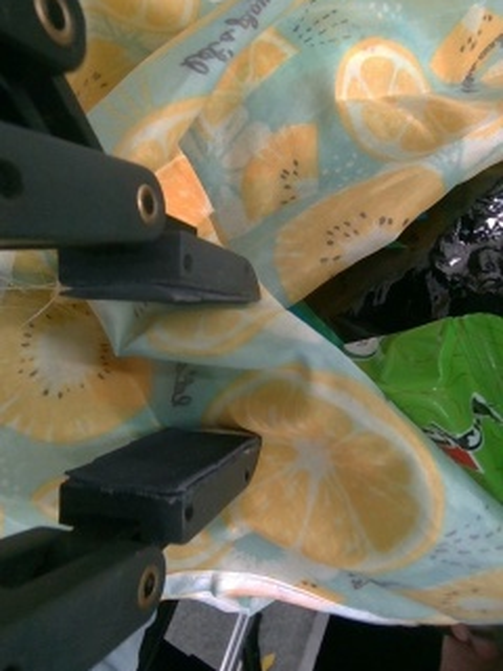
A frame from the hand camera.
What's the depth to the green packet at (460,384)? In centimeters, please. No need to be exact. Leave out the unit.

9

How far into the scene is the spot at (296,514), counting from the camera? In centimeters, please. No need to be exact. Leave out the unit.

10

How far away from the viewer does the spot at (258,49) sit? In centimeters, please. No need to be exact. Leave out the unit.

10

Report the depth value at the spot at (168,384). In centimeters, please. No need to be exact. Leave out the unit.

10

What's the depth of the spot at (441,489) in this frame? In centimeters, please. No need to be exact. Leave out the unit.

9

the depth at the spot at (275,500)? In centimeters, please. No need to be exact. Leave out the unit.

10

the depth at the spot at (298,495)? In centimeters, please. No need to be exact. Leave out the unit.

10

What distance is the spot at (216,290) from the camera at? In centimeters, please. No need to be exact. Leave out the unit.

8

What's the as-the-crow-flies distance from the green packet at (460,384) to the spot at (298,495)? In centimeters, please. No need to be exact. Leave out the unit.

4

